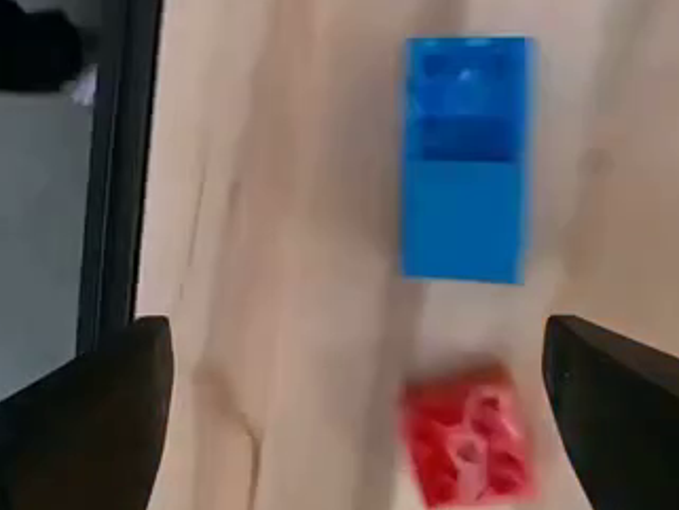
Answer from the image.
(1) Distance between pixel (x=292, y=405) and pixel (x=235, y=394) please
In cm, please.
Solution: 2.0 centimeters
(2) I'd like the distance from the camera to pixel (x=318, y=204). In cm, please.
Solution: 21.1 centimeters
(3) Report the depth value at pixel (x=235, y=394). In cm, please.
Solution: 22.7 centimeters
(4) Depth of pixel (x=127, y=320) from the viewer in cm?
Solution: 23.3 centimeters
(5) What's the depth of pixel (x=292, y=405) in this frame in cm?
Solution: 22.3 centimeters
